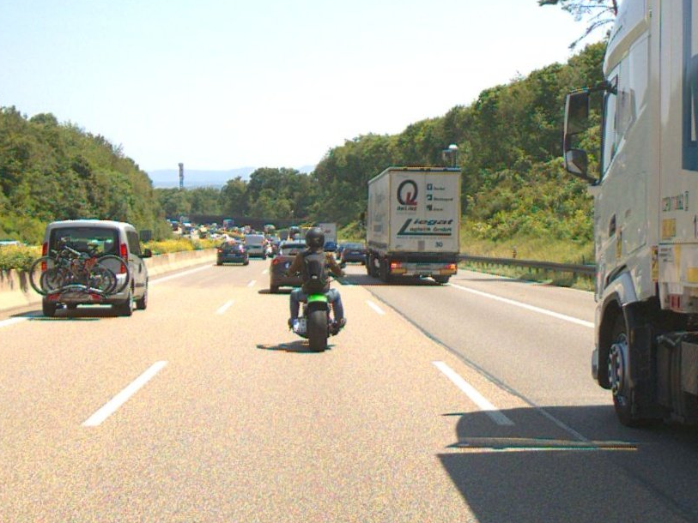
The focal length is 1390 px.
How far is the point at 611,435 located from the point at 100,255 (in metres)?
16.7

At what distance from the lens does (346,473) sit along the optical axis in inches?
356

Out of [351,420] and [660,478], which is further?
[351,420]

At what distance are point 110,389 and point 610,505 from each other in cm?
691

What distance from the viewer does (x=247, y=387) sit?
45.9ft

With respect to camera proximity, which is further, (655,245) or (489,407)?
(489,407)

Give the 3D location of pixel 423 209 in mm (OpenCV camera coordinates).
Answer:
(2599, -1718, 48437)

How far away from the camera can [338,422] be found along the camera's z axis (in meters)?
11.4

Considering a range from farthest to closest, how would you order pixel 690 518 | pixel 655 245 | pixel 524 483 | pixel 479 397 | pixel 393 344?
1. pixel 393 344
2. pixel 479 397
3. pixel 655 245
4. pixel 524 483
5. pixel 690 518

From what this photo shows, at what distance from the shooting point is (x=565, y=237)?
74767 millimetres

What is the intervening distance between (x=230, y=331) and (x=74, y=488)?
46.5 feet

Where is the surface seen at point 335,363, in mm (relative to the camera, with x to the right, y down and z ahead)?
(-165, 1178, 16777)

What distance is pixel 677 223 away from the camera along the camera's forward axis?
1003cm

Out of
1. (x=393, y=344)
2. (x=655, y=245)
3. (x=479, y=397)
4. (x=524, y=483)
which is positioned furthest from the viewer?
(x=393, y=344)

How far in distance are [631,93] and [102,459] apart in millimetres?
5574

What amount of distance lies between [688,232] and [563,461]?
5.70ft

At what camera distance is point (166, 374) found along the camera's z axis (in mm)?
15297

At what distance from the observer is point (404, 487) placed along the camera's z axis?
8.42m

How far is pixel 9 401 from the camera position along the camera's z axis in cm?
1260

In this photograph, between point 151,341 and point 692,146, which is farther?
point 151,341

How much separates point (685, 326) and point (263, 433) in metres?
3.30

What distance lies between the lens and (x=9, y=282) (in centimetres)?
2971

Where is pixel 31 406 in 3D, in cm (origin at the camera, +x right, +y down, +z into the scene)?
(-283, 123, 1230)
